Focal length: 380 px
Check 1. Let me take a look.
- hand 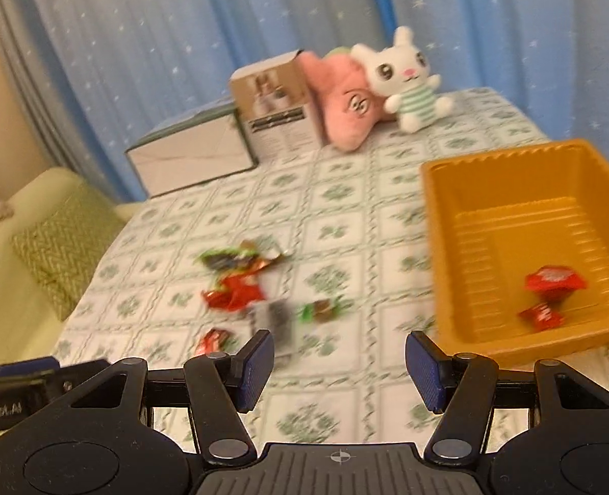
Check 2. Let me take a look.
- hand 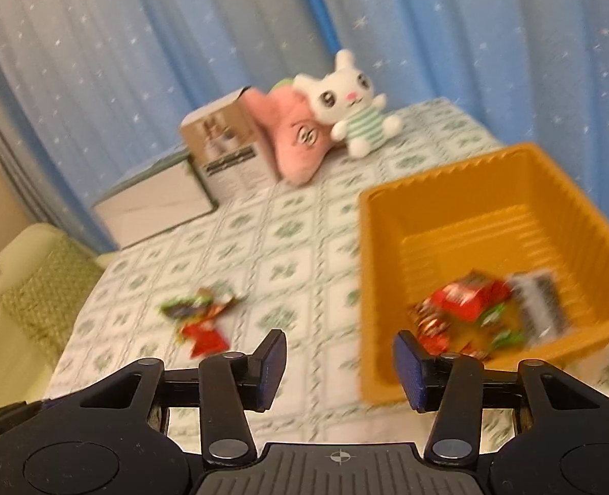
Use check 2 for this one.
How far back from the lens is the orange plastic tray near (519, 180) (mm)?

380 millimeters

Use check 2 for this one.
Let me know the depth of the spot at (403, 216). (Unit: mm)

426 millimeters

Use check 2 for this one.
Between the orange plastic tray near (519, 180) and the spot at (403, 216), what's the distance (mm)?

144 millimeters

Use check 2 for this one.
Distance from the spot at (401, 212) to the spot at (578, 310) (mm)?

225 millimeters

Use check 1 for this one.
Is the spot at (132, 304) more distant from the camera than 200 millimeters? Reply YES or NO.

YES

